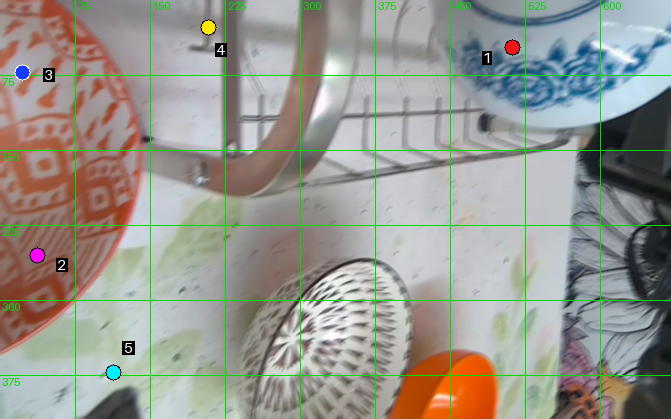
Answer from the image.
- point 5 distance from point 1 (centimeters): 23.0
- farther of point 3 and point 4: point 4
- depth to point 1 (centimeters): 16.6
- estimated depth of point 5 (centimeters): 26.0
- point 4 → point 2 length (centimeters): 12.4
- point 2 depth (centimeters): 19.7
